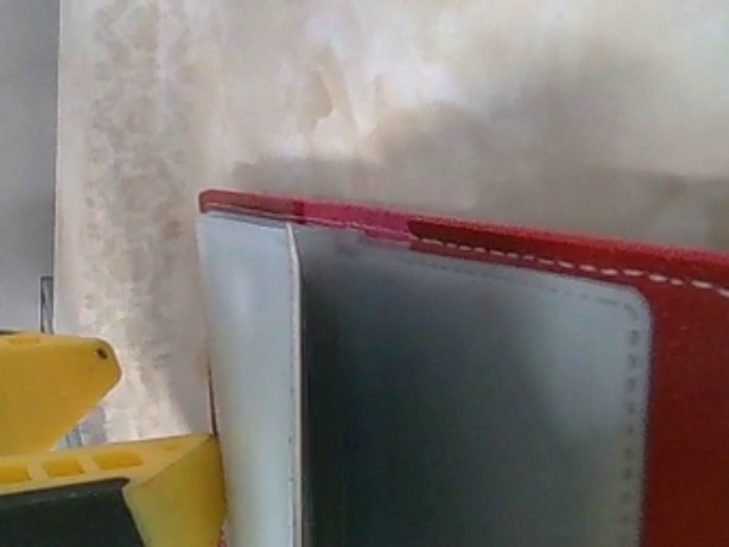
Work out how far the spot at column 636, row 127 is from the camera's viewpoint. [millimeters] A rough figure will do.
89 mm.

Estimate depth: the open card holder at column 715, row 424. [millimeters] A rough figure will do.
70 mm.

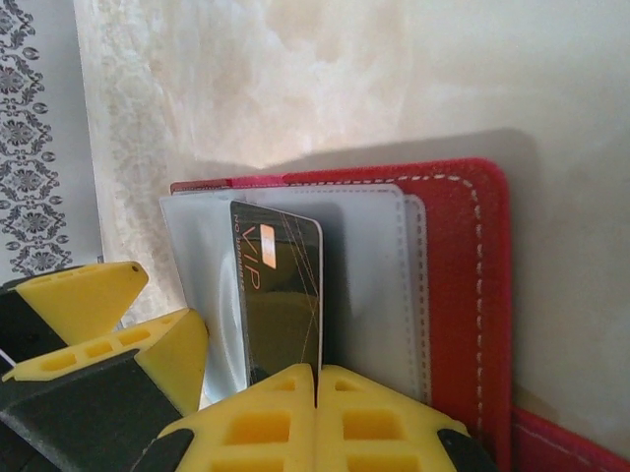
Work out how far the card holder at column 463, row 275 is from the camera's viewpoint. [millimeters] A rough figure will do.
64 mm.

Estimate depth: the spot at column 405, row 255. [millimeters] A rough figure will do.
73 mm.

